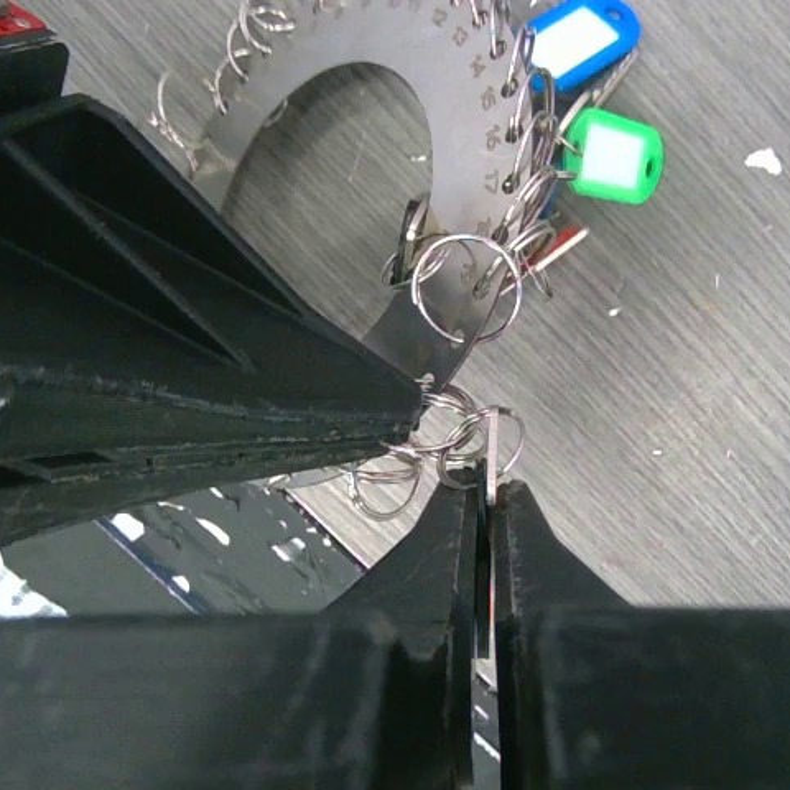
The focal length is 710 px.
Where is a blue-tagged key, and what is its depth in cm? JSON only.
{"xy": [580, 37], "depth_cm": 19.4}
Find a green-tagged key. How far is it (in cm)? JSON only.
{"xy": [616, 158], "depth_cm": 19.4}
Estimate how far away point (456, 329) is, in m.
0.151
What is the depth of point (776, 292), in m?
0.220
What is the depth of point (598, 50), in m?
0.195
